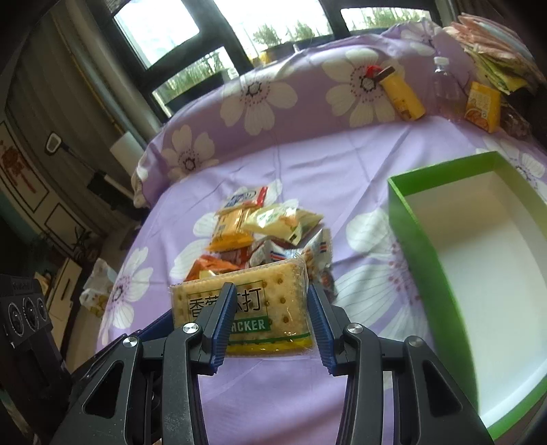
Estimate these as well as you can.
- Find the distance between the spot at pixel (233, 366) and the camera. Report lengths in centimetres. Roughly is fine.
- The distance between the lens and the spot at pixel (233, 366) is 20 centimetres.
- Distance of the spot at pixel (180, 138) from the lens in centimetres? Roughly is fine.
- Looking through the camera, the spot at pixel (180, 138) is about 60 centimetres away.
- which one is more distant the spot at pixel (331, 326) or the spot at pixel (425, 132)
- Between the spot at pixel (331, 326) and the spot at pixel (425, 132), the greater distance from the camera belongs to the spot at pixel (425, 132).
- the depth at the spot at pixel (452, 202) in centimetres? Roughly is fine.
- Along the camera's viewing axis, the spot at pixel (452, 202) is 20 centimetres out.
